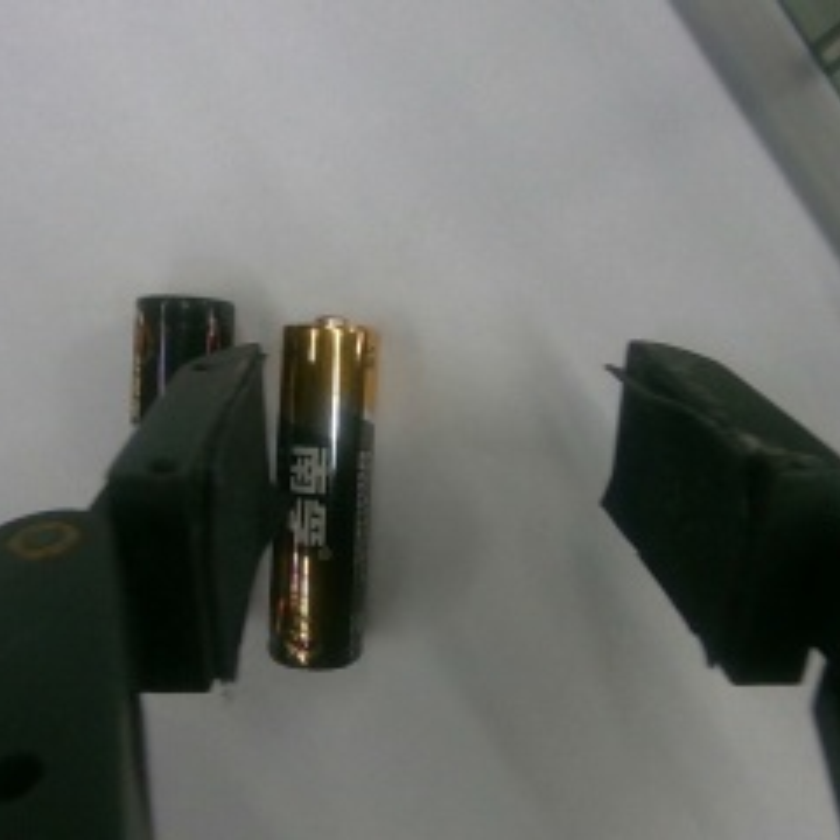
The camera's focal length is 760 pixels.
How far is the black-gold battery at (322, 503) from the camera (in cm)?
10.7
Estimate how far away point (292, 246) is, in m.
0.116
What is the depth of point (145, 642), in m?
0.074
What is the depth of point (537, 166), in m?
0.116
